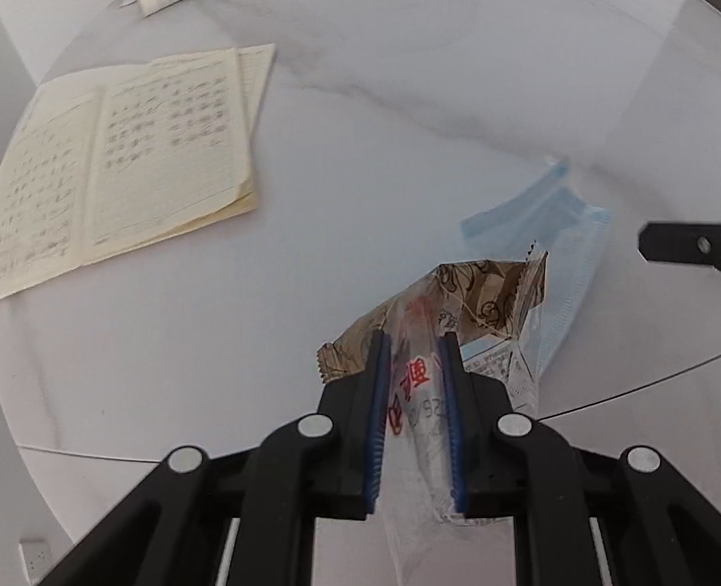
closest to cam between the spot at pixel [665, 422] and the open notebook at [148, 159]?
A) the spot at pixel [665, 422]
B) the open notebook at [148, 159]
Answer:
A
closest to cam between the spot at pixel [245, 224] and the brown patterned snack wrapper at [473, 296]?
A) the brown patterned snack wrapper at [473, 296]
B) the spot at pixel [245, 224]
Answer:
A
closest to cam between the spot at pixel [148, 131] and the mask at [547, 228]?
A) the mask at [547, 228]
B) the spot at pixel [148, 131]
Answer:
A
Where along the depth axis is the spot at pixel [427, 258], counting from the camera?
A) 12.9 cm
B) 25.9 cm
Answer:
B
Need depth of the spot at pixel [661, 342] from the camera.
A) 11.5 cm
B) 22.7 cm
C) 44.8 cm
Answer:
B
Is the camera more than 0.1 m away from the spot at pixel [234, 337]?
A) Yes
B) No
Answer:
A
